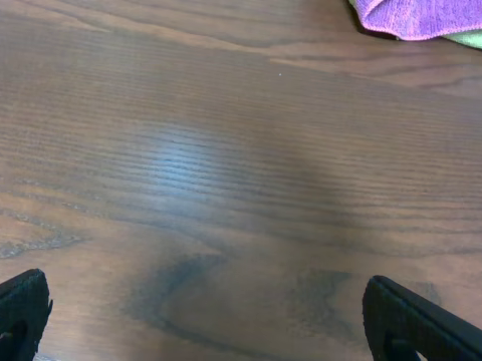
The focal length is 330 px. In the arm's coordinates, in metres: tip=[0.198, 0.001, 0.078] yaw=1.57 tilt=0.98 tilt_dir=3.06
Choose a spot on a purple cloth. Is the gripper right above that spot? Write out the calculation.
Purple cloth: at (414, 19)
Where the gripper would land: (182, 333)
Gap right in the image ≈ 0.207 m
Gap up in the image ≈ 0.274 m
Image right, in the arm's axes = (cos(yaw), sin(yaw)) = (cos(1.57), sin(1.57)) = (0.001, 1.000)
Image up, in the arm's axes = (-sin(yaw), cos(yaw)) = (-1.000, 0.001)
Move = gap right * image right + gap up * image up = 0.207 * (0.001, 1.000) + 0.274 * (-1.000, 0.001) = (-0.274, 0.207) m
Goal = tip + move = (0.198, 0.001) + (-0.274, 0.207) = (-0.076, 0.208) m
Length of the move = sqrt((-0.274)^2 + 0.207^2) = 0.343 m
Lined up (within 0.02 m)? 0.343 >= 0.02, so no
